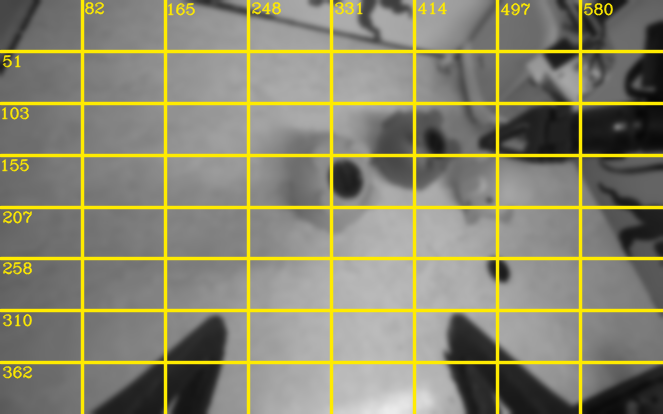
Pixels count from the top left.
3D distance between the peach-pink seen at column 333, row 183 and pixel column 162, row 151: 10 in
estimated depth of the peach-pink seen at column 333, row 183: 10 in
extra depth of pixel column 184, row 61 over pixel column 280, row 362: 5 in
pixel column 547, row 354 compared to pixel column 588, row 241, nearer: Pixel column 547, row 354
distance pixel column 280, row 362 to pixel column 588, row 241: 26 in
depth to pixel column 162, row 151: 12 in
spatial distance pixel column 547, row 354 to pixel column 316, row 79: 23 in
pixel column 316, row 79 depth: 18 in
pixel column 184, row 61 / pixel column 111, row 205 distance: 10 in
